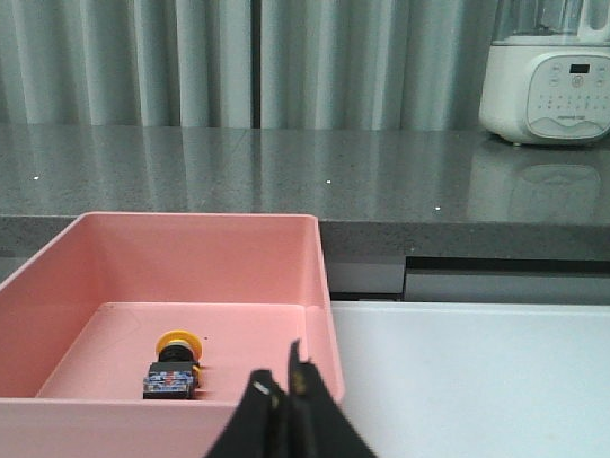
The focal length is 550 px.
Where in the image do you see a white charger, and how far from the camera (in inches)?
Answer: I can't see the white charger here.
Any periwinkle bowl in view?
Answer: no
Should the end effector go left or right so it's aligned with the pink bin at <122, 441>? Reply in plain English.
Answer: For the pink bin at <122, 441>, it's left.
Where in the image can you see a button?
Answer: <175, 366>
